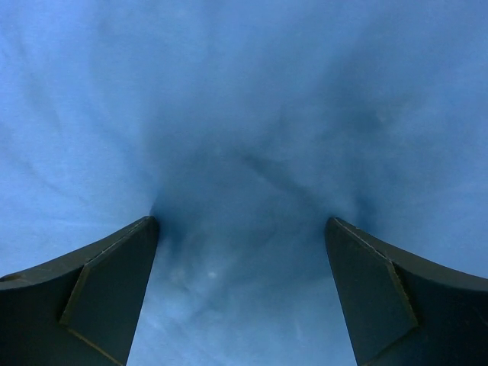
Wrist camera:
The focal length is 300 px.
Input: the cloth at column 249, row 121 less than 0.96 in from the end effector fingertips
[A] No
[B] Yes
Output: [A]
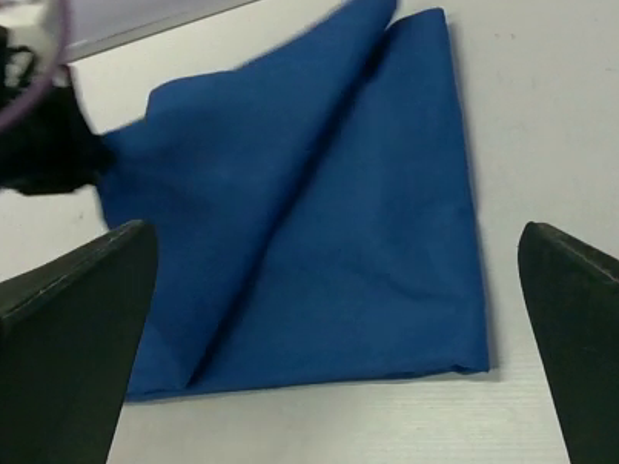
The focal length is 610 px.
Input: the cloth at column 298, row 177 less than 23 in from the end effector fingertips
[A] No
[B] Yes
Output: [B]
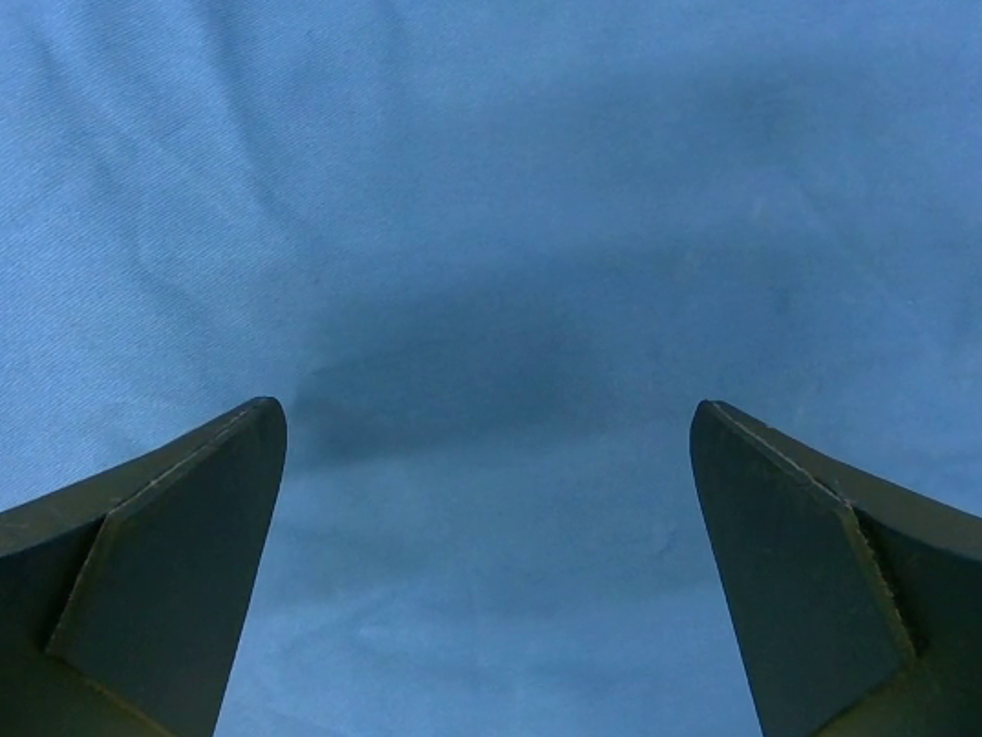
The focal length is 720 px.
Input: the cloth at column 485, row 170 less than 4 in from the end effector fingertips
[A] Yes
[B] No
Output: [A]
